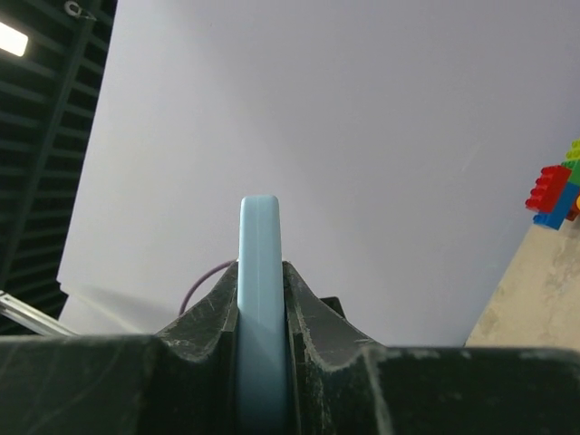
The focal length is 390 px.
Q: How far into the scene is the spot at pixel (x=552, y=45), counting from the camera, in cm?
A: 68.9
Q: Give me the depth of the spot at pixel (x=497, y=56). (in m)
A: 0.704
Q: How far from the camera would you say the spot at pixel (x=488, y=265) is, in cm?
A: 74.0
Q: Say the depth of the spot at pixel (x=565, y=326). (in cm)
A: 49.1
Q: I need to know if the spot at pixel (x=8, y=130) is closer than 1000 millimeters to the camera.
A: No
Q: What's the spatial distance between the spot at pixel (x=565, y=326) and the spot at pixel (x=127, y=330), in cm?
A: 93.4
